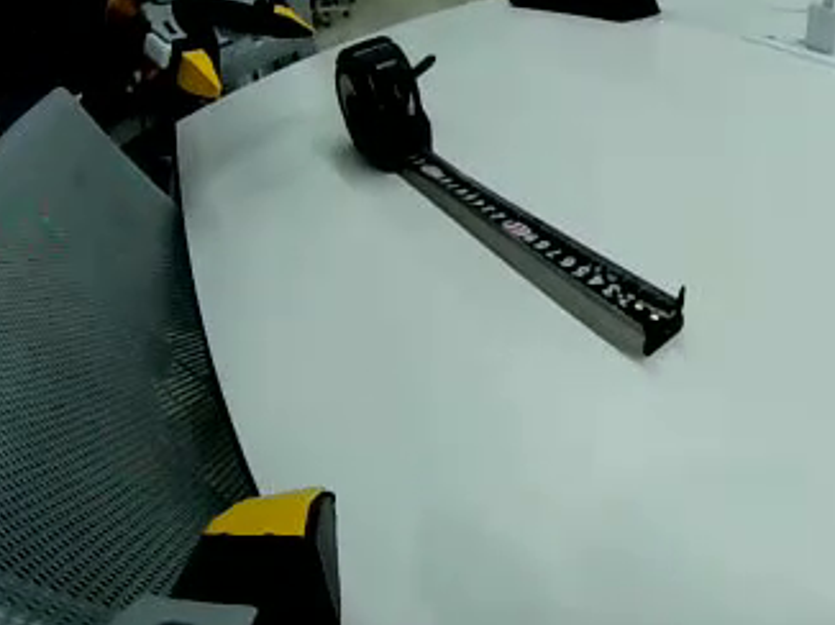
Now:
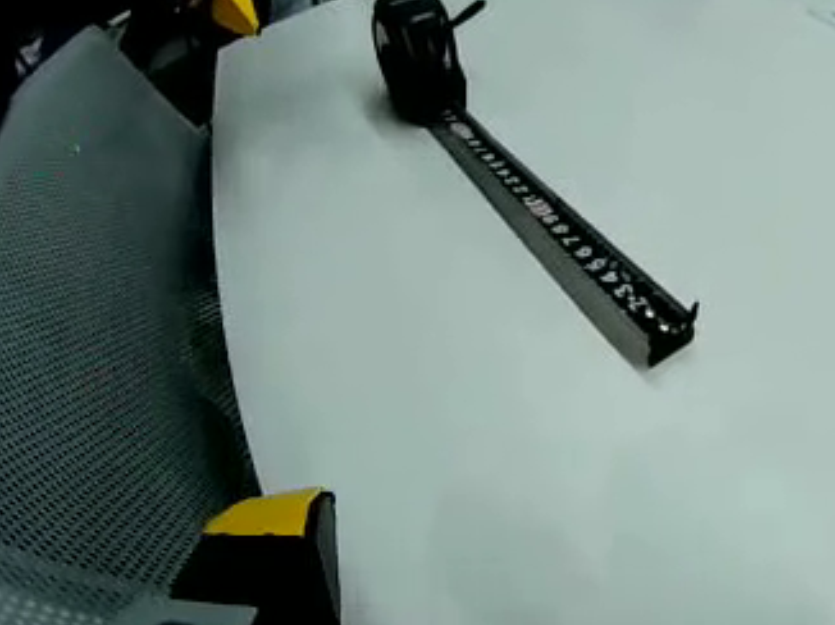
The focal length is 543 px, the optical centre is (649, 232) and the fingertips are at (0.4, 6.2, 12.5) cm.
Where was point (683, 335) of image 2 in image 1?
[674, 322]
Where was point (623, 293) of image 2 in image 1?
[611, 292]
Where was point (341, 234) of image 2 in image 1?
[325, 270]
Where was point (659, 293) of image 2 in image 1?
[646, 287]
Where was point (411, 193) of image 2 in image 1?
[385, 230]
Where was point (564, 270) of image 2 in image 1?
[549, 280]
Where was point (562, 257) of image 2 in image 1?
[546, 269]
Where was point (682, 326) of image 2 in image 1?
[673, 313]
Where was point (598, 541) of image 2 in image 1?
[596, 540]
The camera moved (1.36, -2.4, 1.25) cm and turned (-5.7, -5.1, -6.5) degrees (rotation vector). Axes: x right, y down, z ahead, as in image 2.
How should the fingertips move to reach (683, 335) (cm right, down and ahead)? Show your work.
In image 1: (674, 322)
Lens distortion: small
Without the rotation = (674, 322) rotated by (5.7, 5.1, 6.5) degrees = (715, 273)
Shift in y = 273 − 335 = -62 px
Pixels from centre = 273 − 232 = 41 px
Depth = (focal length × move down − pixels from centre × move ahead) ÷ shift = (543 × (-2.4) − 41 × 1.25) ÷ (-62) = (-1303.2 − 51.25) ÷ (-62) = -1354.45 ÷ (-62) = 21.8 cm
Right of the camera = (x − centre x) × depth ÷ focal length = (683 − 649) × 21.8 ÷ 543 = 1.4 cm
Down from the camera = (y − centre y) × depth ÷ focal length = (335 − 232) × 21.8 ÷ 543 = 4.1 cm
Offset = (right, down, depth) − fingertips = (1.4, 4.1, 21.8) − (0.4, 6.2, 12.5) = (1.0, -2.1, 9.3) cm
Would closing now pinch that exact spot? no
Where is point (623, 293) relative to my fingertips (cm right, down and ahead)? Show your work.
In image 1: (611, 292)
Lens distortion: small
Without the rotation = (611, 292) rotated by (5.7, 5.1, 6.5) degrees = (656, 236)
Shift in y = 236 − 293 = -57 px
Pixels from centre = 236 − 232 = 4 px
Depth = (focal length × move down − pixels from centre × move ahead) ÷ shift = (543 × (-2.4) − 4 × 1.25) ÷ (-57) = (-1303.2 − 5) ÷ (-57) = -1308.2 ÷ (-57) = 23.0 cm
Right of the camera = (x − centre x) × depth ÷ focal length = (623 − 649) × 23.0 ÷ 543 = -1.1 cm
Down from the camera = (y − centre y) × depth ÷ focal length = (293 − 232) × 23.0 ÷ 543 = 2.6 cm
Offset = (right, down, depth) − fingertips = (-1.1, 2.6, 23.0) − (0.4, 6.2, 12.5) = (-1.5, -3.6, 10.5) cm
Would closing now pinch that exact spot? no
